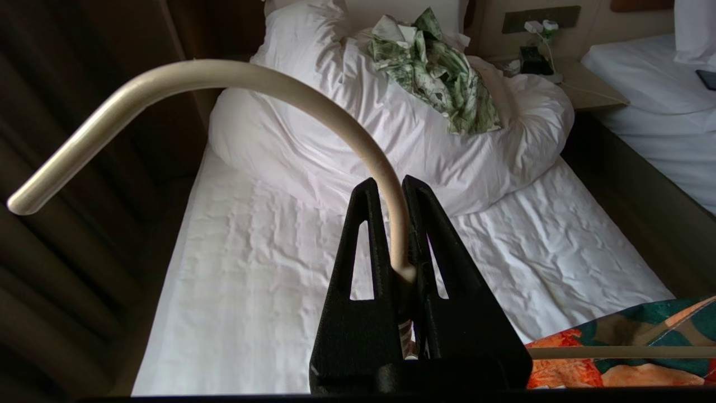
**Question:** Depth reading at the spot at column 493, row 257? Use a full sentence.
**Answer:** As far as I can tell, the spot at column 493, row 257 is 2.9 feet from the camera.

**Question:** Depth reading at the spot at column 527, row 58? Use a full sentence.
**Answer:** As far as I can tell, the spot at column 527, row 58 is 5.7 feet from the camera.

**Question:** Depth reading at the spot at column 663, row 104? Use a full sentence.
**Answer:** As far as I can tell, the spot at column 663, row 104 is 4.6 feet from the camera.

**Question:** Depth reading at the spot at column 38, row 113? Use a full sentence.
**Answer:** As far as I can tell, the spot at column 38, row 113 is 4.7 feet from the camera.

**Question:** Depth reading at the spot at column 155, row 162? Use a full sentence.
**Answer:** As far as I can tell, the spot at column 155, row 162 is 6.6 feet from the camera.

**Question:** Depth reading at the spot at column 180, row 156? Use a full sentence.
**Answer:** As far as I can tell, the spot at column 180, row 156 is 6.7 feet from the camera.

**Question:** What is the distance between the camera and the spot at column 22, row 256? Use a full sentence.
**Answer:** From the lens, the spot at column 22, row 256 is about 3.8 feet away.

